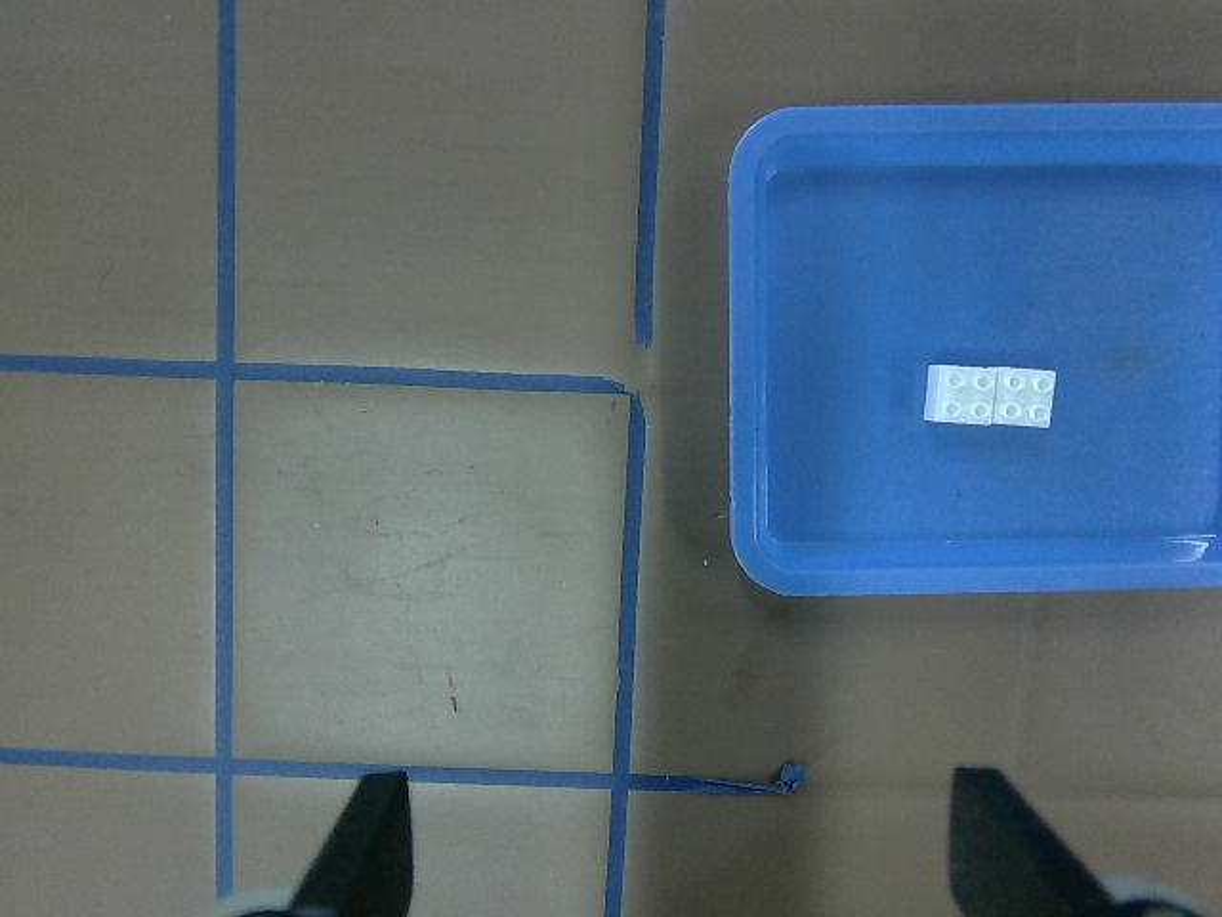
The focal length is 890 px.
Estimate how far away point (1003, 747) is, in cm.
53.9
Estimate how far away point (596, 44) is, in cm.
50.0
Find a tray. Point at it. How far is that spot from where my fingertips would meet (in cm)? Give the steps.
Where the fingertips would meet: pixel (684, 779), depth ≈ 16.0 cm
Tray: pixel (909, 237), depth ≈ 50.9 cm
Ahead = object depth - fingertip depth = 50.9 - 16.0 = 34.9 cm
Right of the fingertips ≈ 15.6 cm
Down from the fingertips ≈ -18.6 cm
Straight-line distance = √(ahead² + right² + down²) = √(34.9² + 15.6² + (-18.6)²) = 42.5 cm
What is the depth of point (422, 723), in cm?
53.7
